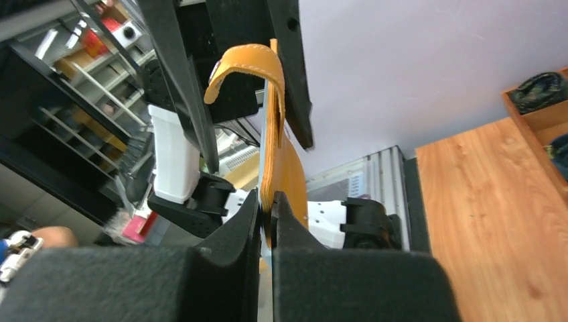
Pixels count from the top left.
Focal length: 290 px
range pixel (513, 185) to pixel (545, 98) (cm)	15.3
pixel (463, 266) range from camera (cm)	43.9
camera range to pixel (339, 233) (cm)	43.0
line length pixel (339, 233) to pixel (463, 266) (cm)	20.1
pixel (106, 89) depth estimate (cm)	388.6
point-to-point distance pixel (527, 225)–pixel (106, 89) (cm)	453.7
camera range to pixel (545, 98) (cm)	47.5
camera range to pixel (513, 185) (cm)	47.5
